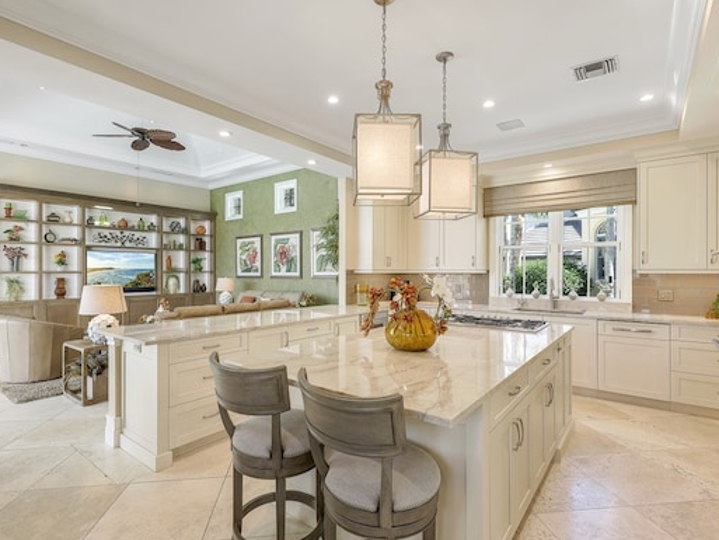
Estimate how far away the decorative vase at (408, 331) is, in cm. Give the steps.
Opposite edges: (384, 330), (438, 330)
Actual size ≈ 31.5 cm
Size in pixels = 438 - 384 = 54 px
Focal length ≈ 390 px
Distance from the camera = focal length · actual size / size in pixels = 390 · 31.5 / 54 = 227.5 cm
